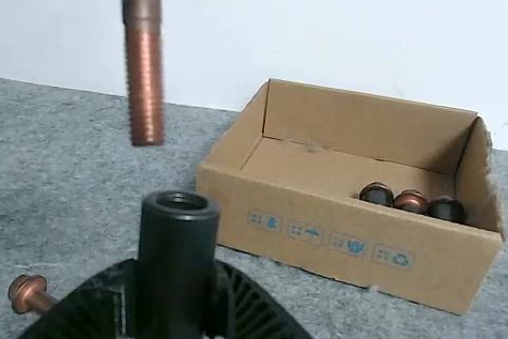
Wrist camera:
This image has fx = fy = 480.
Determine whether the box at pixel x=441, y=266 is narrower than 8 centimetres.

nope

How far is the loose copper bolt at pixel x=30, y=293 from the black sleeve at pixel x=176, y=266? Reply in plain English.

That's roughly 16 centimetres.

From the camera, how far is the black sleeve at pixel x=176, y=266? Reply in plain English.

The camera is 11 centimetres from the black sleeve at pixel x=176, y=266.

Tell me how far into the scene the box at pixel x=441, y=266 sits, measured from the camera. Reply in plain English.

24 centimetres, roughly.

